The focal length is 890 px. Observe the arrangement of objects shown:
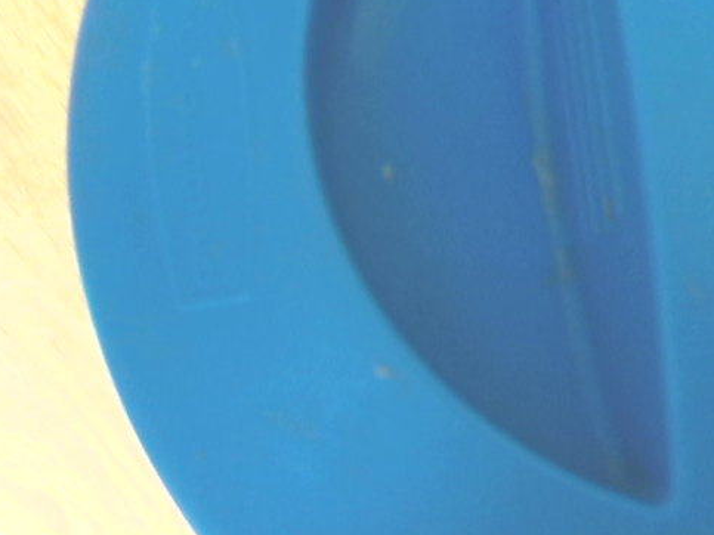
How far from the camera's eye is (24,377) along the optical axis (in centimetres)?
38.2

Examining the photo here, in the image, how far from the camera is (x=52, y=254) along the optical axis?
345mm

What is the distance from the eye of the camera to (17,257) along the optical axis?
34.3 cm

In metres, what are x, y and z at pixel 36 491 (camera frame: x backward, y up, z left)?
(-0.427, -0.105, 0.150)

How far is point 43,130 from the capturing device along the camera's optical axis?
0.31 m

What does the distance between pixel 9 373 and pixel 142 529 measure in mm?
128

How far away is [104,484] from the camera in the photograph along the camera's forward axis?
1.423 ft

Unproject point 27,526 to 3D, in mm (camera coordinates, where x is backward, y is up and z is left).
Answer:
(-442, -126, 160)

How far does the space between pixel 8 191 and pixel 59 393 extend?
107mm

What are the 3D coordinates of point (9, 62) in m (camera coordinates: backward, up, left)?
(-0.294, 0.066, 0.112)

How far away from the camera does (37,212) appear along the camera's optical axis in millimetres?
331

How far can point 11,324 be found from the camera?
0.36 m

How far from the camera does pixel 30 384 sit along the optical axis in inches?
15.17

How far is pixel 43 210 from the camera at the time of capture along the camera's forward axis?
331mm
